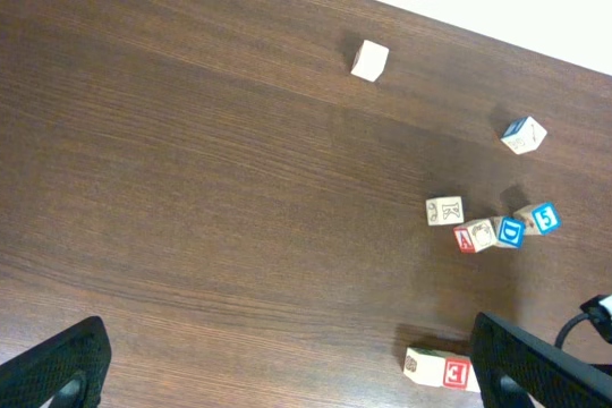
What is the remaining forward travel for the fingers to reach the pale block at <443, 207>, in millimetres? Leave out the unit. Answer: 301
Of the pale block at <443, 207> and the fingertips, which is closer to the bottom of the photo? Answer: the fingertips
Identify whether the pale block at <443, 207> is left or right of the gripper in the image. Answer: right
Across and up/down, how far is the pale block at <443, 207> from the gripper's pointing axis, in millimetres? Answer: right 171 / down 114
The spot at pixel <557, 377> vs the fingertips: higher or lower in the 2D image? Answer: lower
